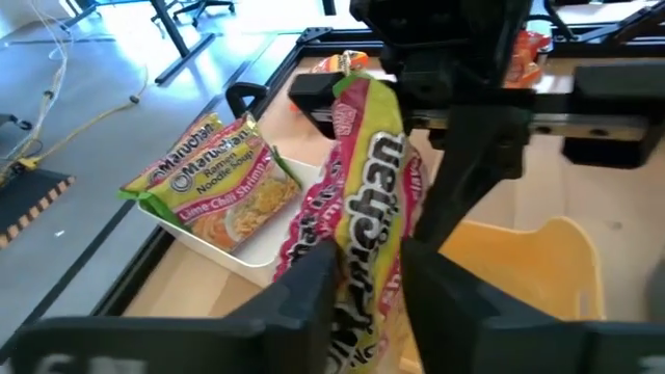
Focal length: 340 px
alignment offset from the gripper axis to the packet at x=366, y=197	left by 1 millimeter, then up by 17 millimeters
